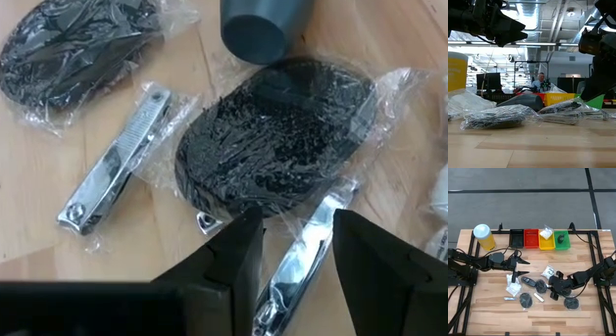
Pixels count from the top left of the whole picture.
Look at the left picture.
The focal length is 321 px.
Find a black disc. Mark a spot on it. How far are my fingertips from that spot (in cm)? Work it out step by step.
Where the fingertips would meet: pixel (298, 218), depth ≈ 10.9 cm
Black disc: pixel (272, 138), depth ≈ 12.8 cm
Ahead = object depth - fingertip depth = 12.8 - 10.9 = 1.9 cm
Right of the fingertips ≈ -0.8 cm
Down from the fingertips ≈ -2.9 cm
Straight-line distance = sqrt(ahead^2 + right^2 + down^2) = sqrt(1.9^2 + (-0.8)^2 + (-2.9)^2) = 3.6 cm
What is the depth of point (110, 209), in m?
0.150
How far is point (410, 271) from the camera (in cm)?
6.3
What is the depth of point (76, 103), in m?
0.174
